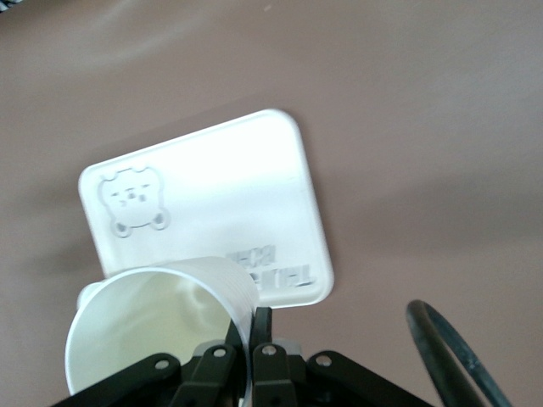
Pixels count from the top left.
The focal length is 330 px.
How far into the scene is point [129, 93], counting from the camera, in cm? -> About 40.8 centimeters.
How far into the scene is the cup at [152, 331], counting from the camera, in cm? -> About 18.0 centimeters.
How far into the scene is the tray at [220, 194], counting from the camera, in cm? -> About 39.0 centimeters.
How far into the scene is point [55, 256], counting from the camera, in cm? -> About 49.3 centimeters.
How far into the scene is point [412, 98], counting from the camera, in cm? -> About 31.4 centimeters.
